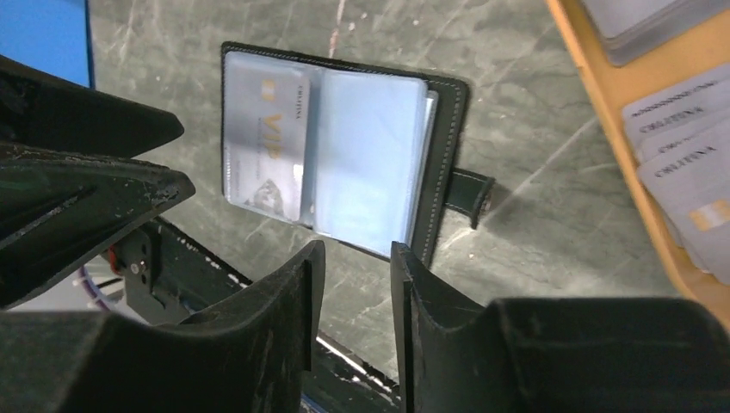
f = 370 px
(1) Horizontally in the photo, is the path from the tray at [616, 85] to the white VIP card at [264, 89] to the right or to the left?
Solution: left
(2) Tell me whether the tray at [616, 85] has to head closer to the camera or farther from the camera to reach the white VIP card.
Solution: farther
(3) Would a person carrying the tray at [616, 85] over to the card holder at [341, 129] have to move it toward the right or the left side of the photo?
Solution: left
